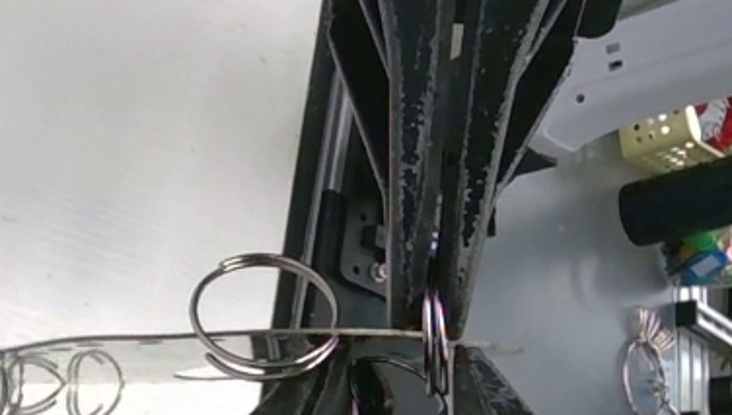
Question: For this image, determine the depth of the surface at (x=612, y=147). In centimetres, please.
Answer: About 89.2 centimetres.

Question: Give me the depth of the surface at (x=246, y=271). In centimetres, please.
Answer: About 52.6 centimetres.

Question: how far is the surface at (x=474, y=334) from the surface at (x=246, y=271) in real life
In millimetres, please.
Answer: About 219 millimetres.

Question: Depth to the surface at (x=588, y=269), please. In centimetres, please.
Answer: About 80.1 centimetres.

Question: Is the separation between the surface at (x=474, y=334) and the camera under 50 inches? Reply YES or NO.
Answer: YES.

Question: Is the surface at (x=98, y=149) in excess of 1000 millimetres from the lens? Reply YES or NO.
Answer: NO.

